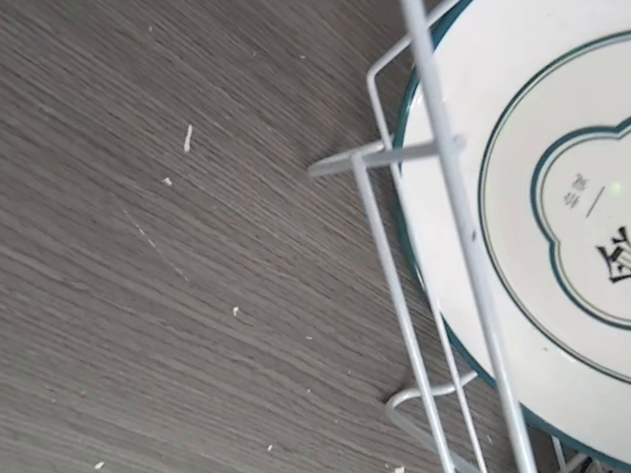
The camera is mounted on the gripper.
(1) Tell me how far it is between the point at (282,309) and the point at (335,373). I need it in mm.
Solution: 39 millimetres
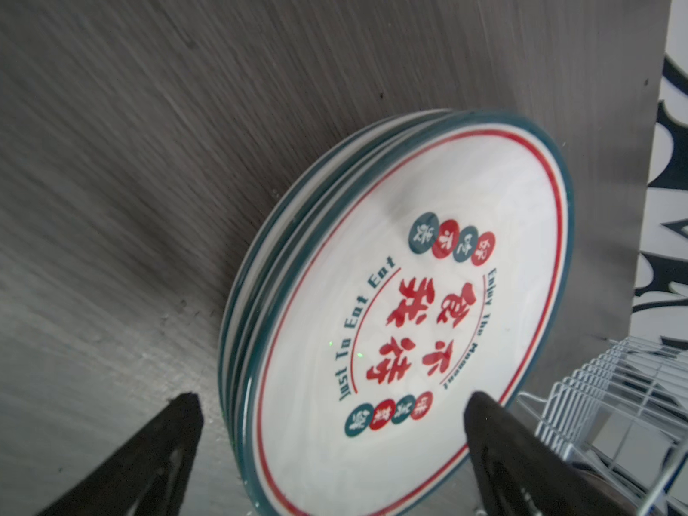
(2) Tell me how far it is between the point at (517,112) and the point at (347,62). I need it in mm.
Solution: 134 millimetres
